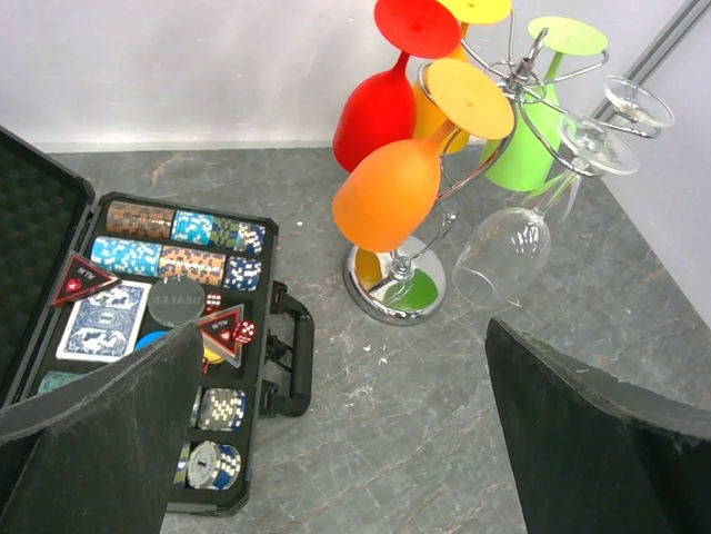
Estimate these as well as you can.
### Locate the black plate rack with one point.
can't see any black plate rack

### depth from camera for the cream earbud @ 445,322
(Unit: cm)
cream earbud not visible

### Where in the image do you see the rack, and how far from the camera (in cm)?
524,79, 40.7 cm

